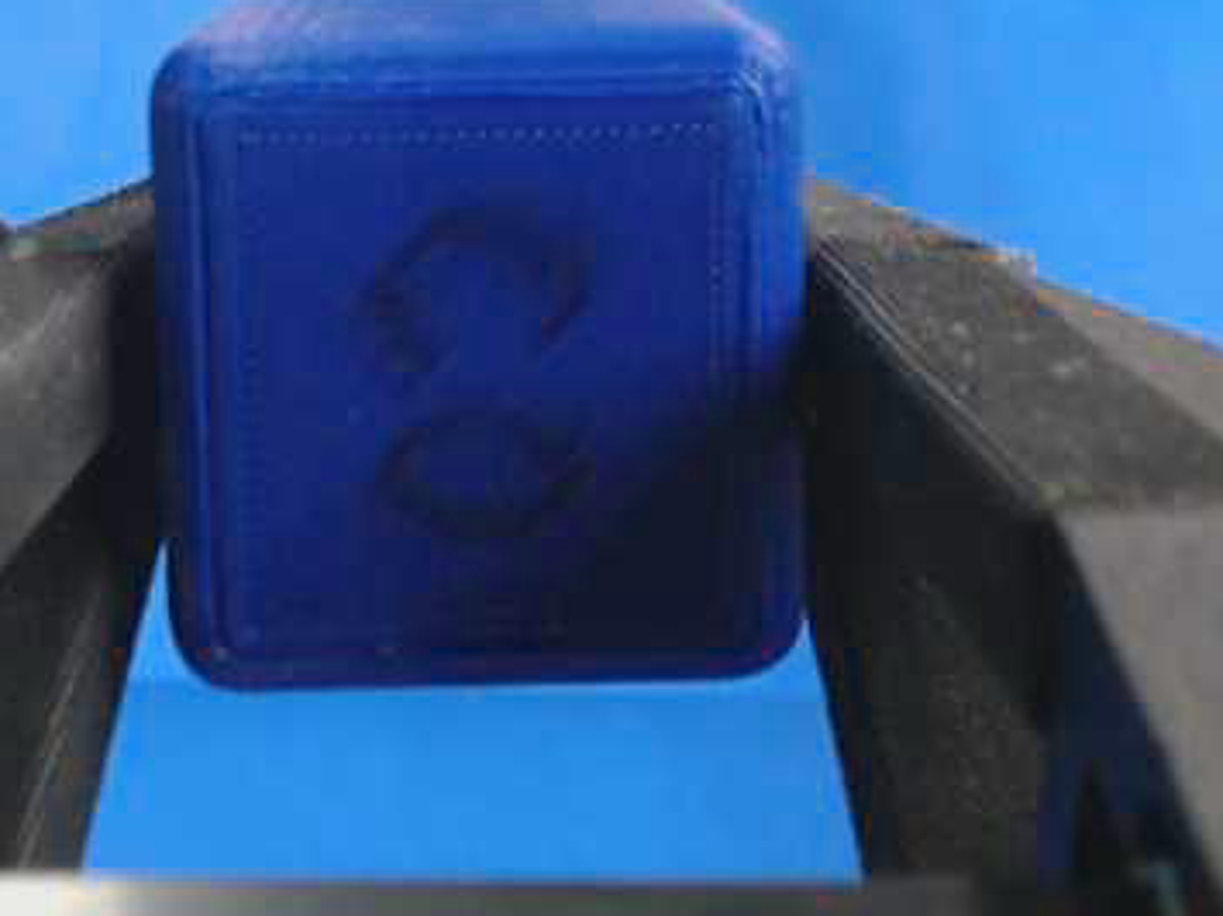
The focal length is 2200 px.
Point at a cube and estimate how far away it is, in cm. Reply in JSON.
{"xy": [480, 332], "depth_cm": 11.8}
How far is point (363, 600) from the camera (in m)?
0.122
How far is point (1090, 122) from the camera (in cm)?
54.2
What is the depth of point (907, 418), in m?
0.118
